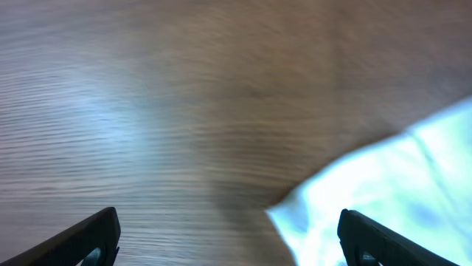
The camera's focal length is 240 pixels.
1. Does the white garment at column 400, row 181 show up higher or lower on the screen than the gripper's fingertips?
higher
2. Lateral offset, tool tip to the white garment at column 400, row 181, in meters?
0.084 right
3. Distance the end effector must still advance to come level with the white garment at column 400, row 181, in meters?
0.027
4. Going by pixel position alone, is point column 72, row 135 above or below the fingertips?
above
